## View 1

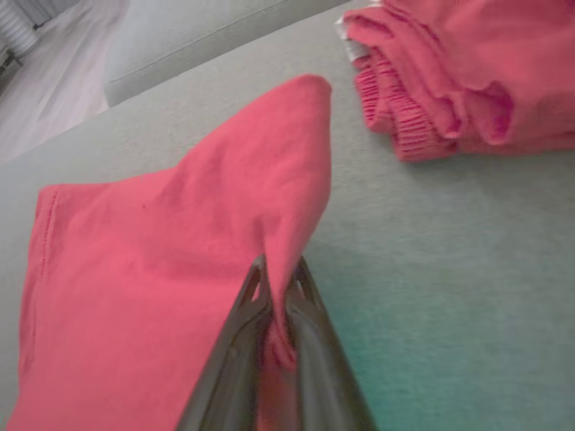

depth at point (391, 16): 0.188 m.
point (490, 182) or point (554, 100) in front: Point (554, 100).
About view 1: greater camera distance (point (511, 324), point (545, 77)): Point (545, 77).
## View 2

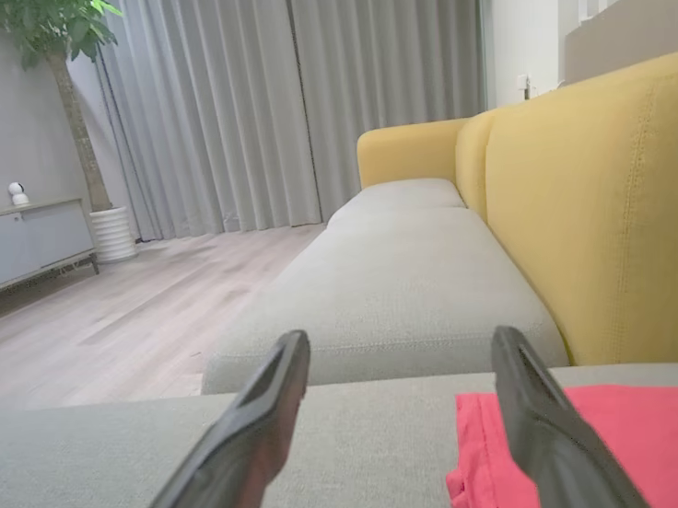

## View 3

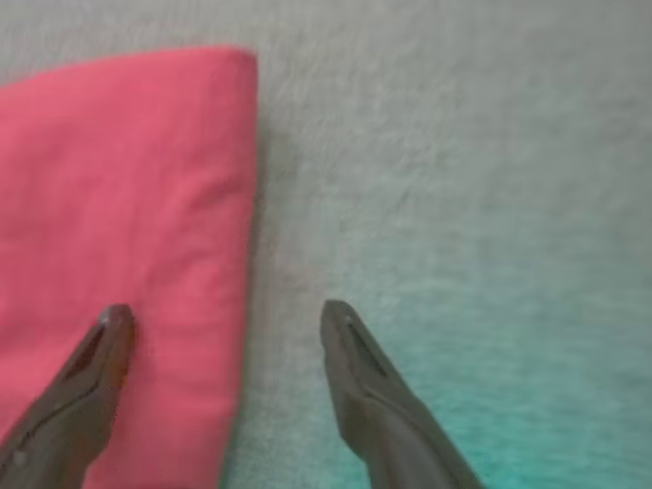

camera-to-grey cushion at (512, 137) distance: 0.114 m.
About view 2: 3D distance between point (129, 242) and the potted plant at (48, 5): 1.541 m.
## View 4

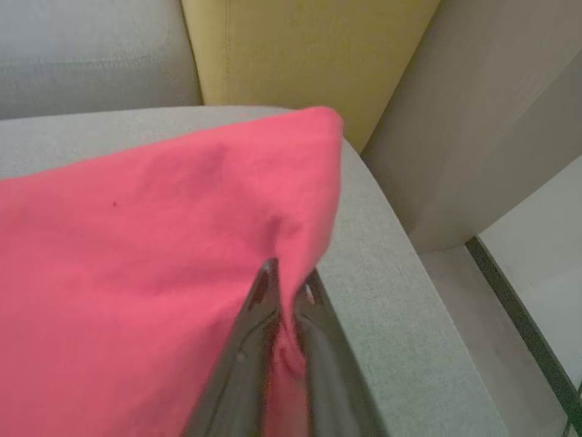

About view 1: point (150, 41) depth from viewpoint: 0.544 m.
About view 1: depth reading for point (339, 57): 0.264 m.
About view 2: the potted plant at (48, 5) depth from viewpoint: 3.085 m.
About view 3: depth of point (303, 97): 0.124 m.
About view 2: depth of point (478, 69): 3.590 m.
